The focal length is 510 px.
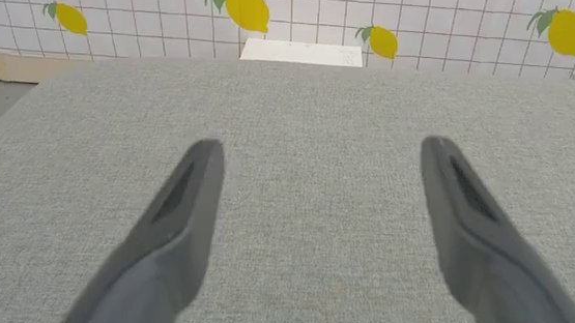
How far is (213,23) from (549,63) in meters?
0.610

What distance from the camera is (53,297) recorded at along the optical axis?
250 mm

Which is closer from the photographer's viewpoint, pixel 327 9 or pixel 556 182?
pixel 556 182

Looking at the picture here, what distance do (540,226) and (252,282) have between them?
0.159 m

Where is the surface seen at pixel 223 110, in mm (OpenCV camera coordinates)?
(-47, -38, 373)

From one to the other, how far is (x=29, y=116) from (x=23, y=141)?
35 millimetres

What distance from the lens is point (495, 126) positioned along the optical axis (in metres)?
0.356

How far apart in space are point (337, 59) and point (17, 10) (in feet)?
1.951

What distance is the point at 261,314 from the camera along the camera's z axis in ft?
0.785

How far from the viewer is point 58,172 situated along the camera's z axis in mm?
320

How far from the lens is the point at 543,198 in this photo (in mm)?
296

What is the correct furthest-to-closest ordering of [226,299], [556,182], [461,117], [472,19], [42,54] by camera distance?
[42,54], [472,19], [461,117], [556,182], [226,299]

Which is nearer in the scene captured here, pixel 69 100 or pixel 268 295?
pixel 268 295

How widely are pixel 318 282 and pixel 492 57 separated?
773 millimetres

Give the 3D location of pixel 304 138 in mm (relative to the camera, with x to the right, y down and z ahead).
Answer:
(11, -17, 344)

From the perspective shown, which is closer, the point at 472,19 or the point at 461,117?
the point at 461,117

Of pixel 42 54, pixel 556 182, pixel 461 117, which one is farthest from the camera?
pixel 42 54

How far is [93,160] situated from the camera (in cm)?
33.0

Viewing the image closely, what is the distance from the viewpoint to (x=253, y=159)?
1.072 feet

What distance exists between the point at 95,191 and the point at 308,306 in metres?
0.148

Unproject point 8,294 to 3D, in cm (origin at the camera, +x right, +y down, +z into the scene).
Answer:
(-13.4, 6.4, 25.2)

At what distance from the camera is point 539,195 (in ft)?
0.981

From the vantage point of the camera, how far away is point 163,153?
0.333 m
